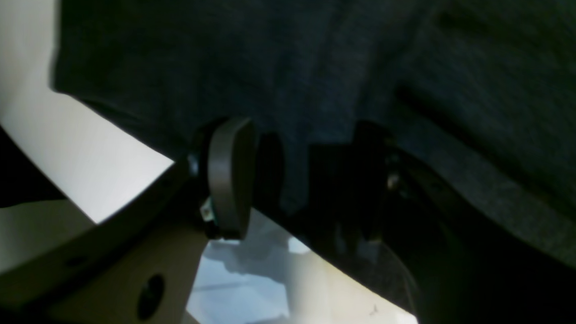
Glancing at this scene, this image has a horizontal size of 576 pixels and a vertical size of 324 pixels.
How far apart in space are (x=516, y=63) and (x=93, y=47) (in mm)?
247

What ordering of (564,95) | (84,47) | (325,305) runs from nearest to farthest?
(564,95) < (325,305) < (84,47)

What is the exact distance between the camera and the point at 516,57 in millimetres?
102

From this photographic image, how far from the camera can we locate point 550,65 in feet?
0.327

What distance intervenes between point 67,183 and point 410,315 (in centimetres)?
28.5

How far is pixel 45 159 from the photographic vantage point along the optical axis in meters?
0.260

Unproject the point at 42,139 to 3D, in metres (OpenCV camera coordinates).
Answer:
(-0.219, -0.020, 0.257)

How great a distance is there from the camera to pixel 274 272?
16.9 centimetres

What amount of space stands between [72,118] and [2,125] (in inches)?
4.70

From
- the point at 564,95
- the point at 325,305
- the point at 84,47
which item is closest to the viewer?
the point at 564,95

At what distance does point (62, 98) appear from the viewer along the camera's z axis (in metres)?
0.234

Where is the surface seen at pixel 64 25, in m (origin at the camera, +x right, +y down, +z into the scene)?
(-0.167, -0.102, 0.215)

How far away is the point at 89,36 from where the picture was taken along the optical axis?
0.203 metres

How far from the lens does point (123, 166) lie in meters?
0.214

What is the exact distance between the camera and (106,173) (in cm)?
22.4

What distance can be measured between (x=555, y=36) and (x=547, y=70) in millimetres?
14

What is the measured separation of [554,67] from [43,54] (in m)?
0.333

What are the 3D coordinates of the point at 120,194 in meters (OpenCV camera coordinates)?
(-0.130, 0.025, 0.221)

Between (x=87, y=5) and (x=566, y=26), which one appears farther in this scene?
(x=87, y=5)

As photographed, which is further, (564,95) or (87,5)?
(87,5)

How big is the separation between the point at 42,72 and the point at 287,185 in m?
0.243

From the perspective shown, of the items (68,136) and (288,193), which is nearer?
(288,193)

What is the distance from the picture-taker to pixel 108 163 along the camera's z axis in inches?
8.70
